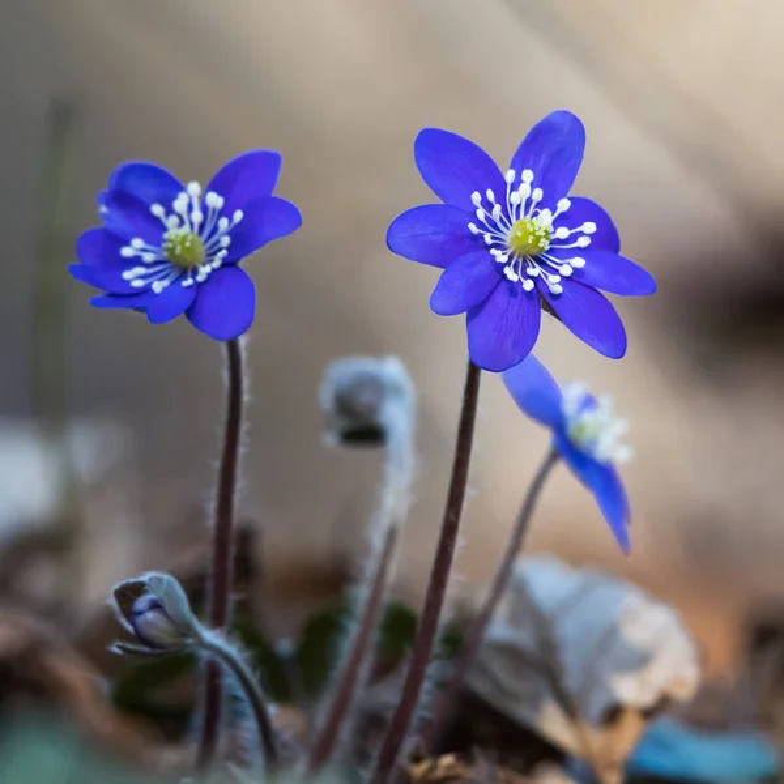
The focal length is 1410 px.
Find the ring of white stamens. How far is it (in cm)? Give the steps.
Location: (528, 233)
Edges: (474, 191), (570, 275)
Apparent span = sqrt((570 - 474)^2 + (275 - 191)^2) = 128 px
Physical span ≈ 1.1 cm
Distance from the camera = focal length * physical span / apparent span = 1410 * 1.1 / 128 = 12.1 cm
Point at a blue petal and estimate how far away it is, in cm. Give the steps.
Location: (600, 488)
Edges: (563, 435), (629, 549)
Apparent span = sqrt((629 - 563)^2 + (549 - 435)^2) = 132 px
Physical span ≈ 1.4 cm
Distance from the camera = focal length * physical span / apparent span = 1410 * 1.4 / 132 = 15.0 cm
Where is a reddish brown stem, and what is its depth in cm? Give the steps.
Location: (224, 552)
Edges: (208, 767), (235, 340)
Apparent span = sqrt((235 - 208)^2 + (767 - 340)^2) = 428 px
Physical span ≈ 4.2 cm
Distance from the camera = focal length * physical span / apparent span = 1410 * 4.2 / 428 = 13.8 cm
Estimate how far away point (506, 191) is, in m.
0.127
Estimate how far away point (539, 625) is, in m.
0.174
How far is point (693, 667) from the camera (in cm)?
16.6
